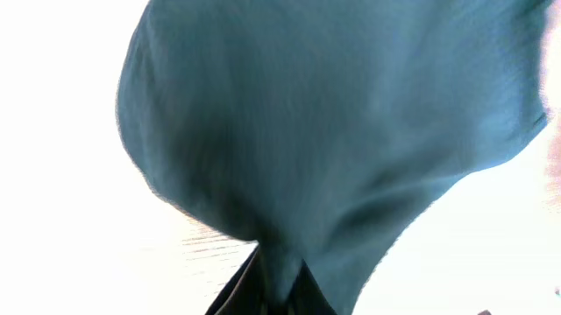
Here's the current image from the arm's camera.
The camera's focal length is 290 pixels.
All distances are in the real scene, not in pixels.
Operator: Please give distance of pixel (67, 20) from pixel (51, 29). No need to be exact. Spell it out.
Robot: Eight millimetres.
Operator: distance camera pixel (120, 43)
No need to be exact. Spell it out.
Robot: One hundred forty millimetres.
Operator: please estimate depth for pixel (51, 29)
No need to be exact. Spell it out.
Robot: One hundred twenty-six millimetres.
